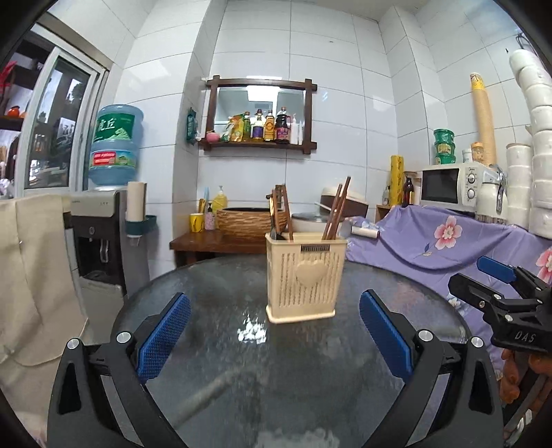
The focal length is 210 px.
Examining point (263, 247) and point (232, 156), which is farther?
point (232, 156)

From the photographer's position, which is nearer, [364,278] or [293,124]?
[364,278]

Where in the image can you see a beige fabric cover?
(31, 276)

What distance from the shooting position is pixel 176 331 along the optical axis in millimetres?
94

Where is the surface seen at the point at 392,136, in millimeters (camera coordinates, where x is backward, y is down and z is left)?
(-1372, -753, -917)

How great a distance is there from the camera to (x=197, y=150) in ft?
4.171

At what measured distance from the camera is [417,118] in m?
1.090

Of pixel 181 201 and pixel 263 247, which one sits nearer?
pixel 263 247

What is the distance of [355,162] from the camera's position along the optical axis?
1.393 metres

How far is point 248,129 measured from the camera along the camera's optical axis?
1.235 metres

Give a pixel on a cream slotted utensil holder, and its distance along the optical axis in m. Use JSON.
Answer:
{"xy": [305, 276], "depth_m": 0.360}

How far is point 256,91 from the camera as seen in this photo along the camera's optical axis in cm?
125.7

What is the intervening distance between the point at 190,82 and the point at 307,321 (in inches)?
50.68

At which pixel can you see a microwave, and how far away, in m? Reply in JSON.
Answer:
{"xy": [452, 186], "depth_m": 0.792}

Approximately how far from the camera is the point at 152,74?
2.663 ft

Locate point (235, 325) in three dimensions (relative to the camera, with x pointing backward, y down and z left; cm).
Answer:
(-35.5, 17.1, 7.4)

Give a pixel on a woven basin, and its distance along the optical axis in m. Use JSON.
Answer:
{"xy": [248, 222], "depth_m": 0.974}

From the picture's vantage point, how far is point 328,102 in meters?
1.300

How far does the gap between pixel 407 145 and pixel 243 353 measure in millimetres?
1637

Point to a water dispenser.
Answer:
(104, 221)

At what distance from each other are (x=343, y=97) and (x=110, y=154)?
5.037 ft

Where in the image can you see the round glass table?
(276,362)

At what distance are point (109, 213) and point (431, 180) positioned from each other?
162.5cm
